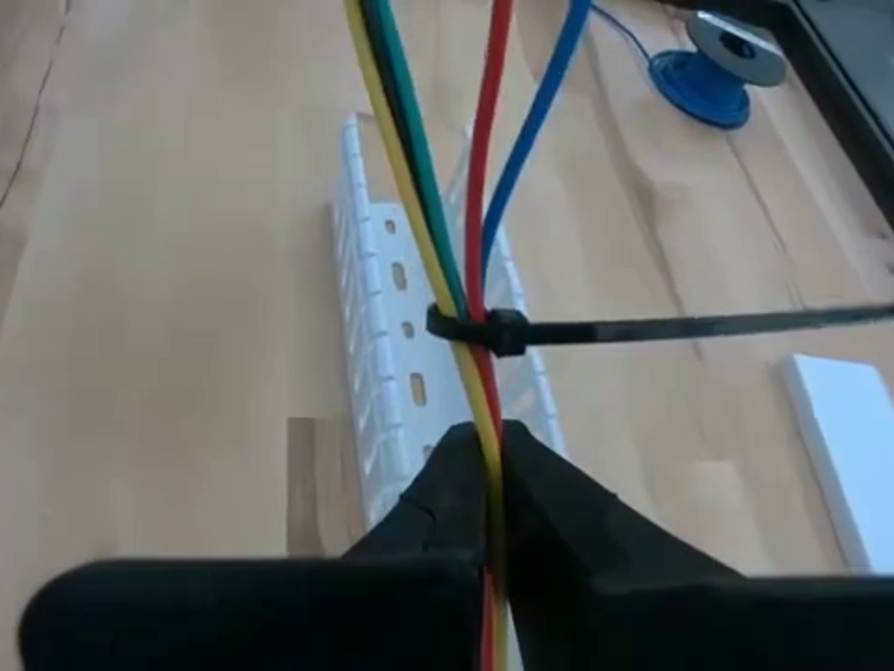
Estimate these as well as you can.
jaw tip to the white strip at (x=883, y=506) distance (inches): 8
